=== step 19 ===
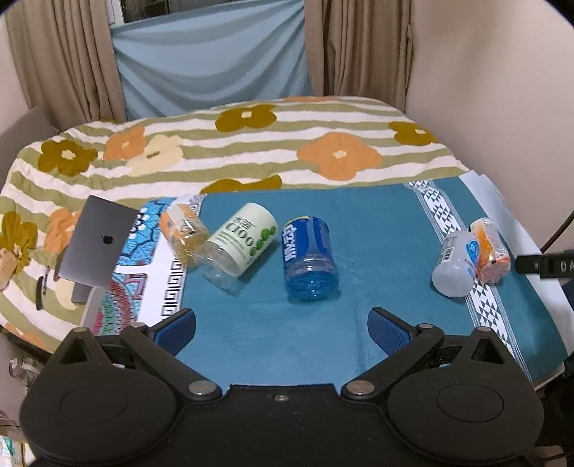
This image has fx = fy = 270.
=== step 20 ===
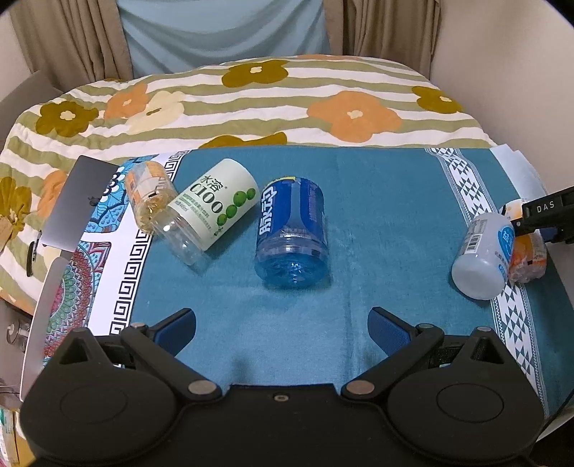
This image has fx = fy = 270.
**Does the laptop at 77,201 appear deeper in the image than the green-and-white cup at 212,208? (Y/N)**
Y

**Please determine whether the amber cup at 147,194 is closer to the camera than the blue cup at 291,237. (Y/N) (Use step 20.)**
N

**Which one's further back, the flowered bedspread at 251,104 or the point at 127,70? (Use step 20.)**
The point at 127,70

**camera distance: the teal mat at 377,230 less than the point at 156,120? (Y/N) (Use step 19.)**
Y

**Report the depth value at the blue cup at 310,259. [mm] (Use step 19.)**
292 mm

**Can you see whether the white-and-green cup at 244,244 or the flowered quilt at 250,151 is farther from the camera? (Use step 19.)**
The flowered quilt

